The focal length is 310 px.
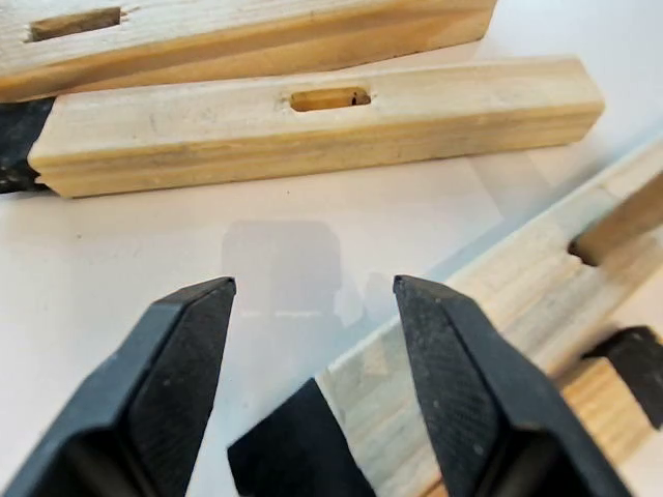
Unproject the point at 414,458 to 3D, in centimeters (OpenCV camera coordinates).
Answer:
(2.5, 5.3, 8.7)

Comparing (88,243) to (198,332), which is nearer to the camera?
(198,332)

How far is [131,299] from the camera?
112mm

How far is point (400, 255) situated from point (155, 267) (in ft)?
0.301

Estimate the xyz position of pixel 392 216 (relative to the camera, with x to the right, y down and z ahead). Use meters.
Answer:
(0.027, -0.020, 0.128)

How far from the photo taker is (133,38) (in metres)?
0.118

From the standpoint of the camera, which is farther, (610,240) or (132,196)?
(132,196)

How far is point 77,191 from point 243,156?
0.067 meters

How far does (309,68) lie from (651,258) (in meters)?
0.151

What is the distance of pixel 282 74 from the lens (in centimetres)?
14.1

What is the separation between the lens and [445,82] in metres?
0.124

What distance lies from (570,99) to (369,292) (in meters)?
0.110

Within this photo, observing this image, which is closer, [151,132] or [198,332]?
[198,332]

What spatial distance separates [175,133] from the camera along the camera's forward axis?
0.113 m

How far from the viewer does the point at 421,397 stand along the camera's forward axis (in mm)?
81

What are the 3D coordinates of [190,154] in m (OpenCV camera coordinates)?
(-0.049, -0.041, 0.115)

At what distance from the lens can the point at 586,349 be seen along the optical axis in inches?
4.21

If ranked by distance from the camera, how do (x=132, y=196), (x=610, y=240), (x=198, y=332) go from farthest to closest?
(x=132, y=196) → (x=610, y=240) → (x=198, y=332)

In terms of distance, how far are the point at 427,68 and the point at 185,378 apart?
139 millimetres

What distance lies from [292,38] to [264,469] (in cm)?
15.7

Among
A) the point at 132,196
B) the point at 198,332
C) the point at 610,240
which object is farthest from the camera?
the point at 132,196

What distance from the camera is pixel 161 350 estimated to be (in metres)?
0.061

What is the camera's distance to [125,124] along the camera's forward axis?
0.114 metres
